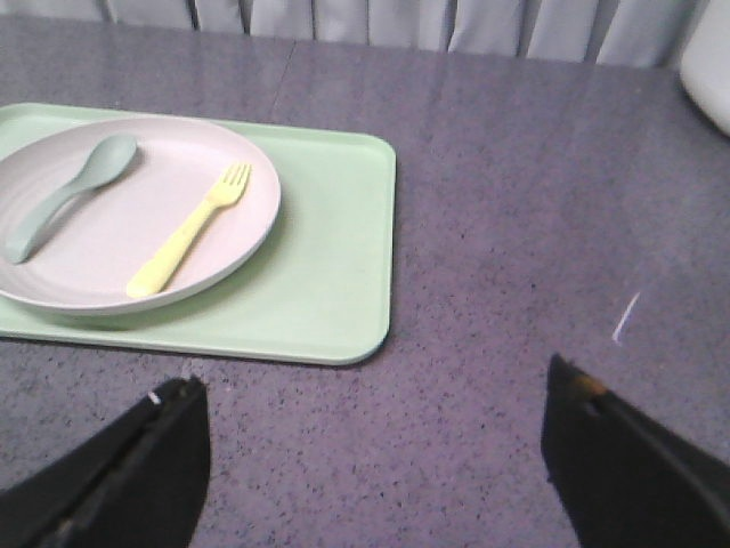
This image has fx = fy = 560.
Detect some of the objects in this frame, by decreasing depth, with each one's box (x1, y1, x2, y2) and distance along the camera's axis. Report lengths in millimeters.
- grey-green plastic spoon: [5, 135, 137, 264], 494 mm
- light green tray: [0, 104, 396, 365], 398 mm
- yellow plastic fork: [127, 163, 251, 298], 393 mm

